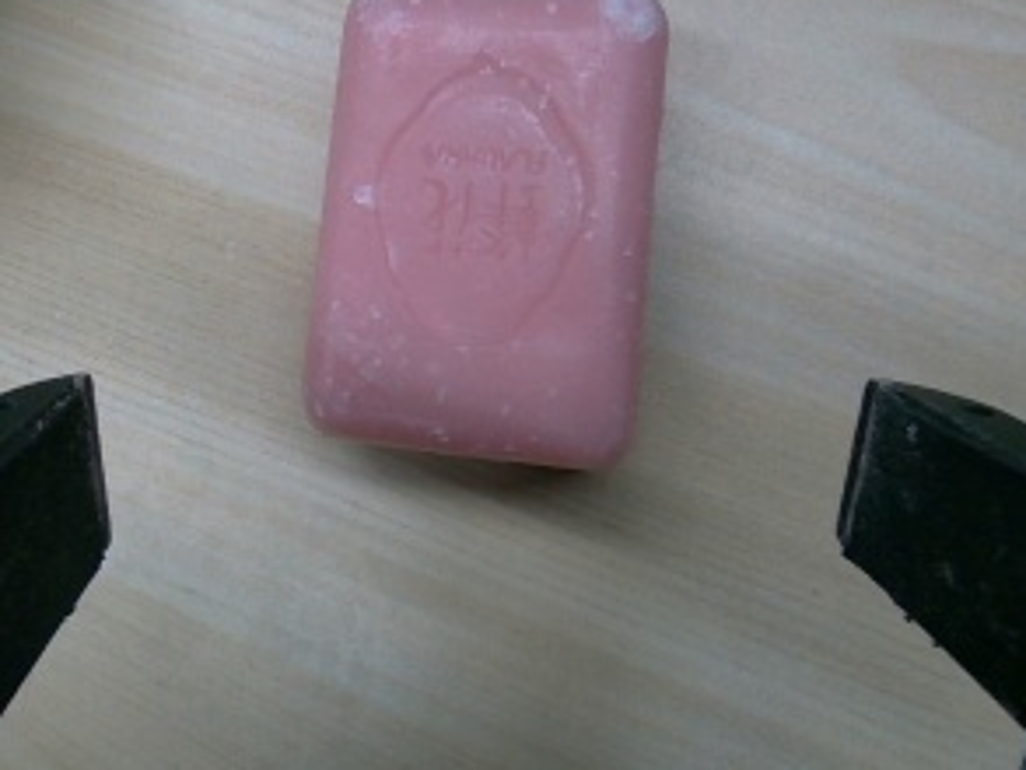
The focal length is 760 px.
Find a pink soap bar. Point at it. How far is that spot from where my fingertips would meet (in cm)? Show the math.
Where the fingertips would meet: pixel (465, 397), depth ≈ 11.2 cm
Pink soap bar: pixel (474, 334), depth ≈ 11.6 cm
Ahead = object depth - fingertip depth = 11.6 - 11.2 = 0.4 cm
Right of the fingertips ≈ 0.2 cm
Down from the fingertips ≈ -0.9 cm
Straight-line distance = sqrt(ahead^2 + right^2 + down^2) = sqrt(0.4^2 + 0.2^2 + (-0.9)^2) = 1.0 cm
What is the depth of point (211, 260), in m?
0.154
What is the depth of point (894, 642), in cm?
13.2
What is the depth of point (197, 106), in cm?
15.6
